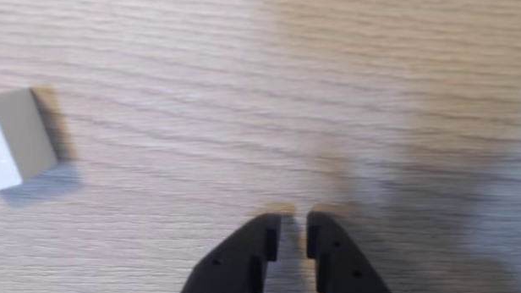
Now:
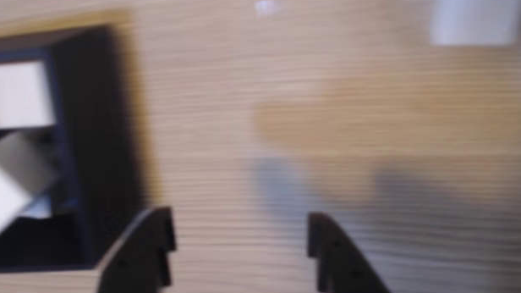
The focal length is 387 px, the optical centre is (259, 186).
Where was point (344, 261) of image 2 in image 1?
on the gripper
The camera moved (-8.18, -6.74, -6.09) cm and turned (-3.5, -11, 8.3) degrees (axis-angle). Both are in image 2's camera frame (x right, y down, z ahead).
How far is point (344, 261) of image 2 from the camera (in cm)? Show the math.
Same point in image 1: it moves with the camera, so can't triangulate
Estimated depth ≈ 10.2 cm
